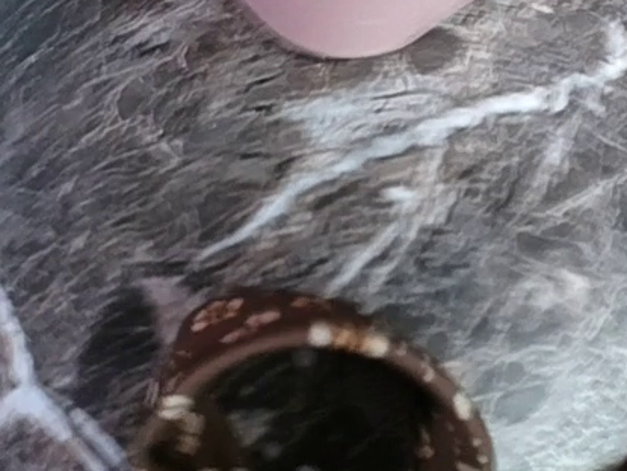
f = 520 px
**Question:** Would you say the spot at pixel (437, 355) sits under 76 mm away from the camera?
**Answer:** No.

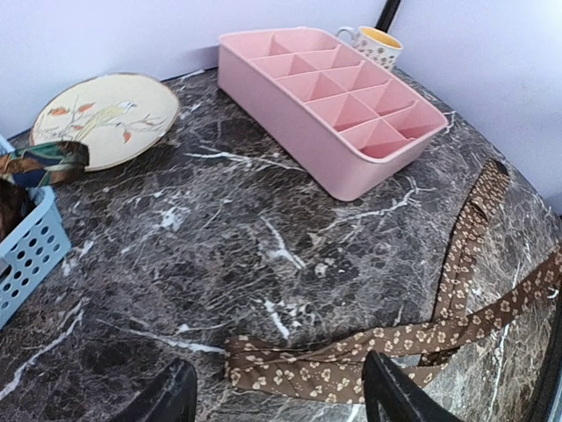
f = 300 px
**Question:** Would you say the spot at pixel (388, 15) sits under 360 mm away from the camera?
**Answer:** No.

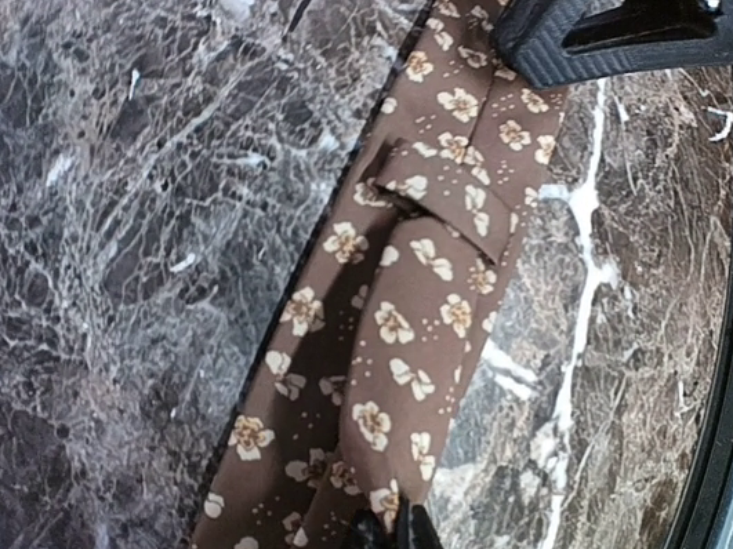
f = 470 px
**Question:** Would you say the spot at pixel (664, 156) sits under 300 mm away from the camera?
**Answer:** Yes.

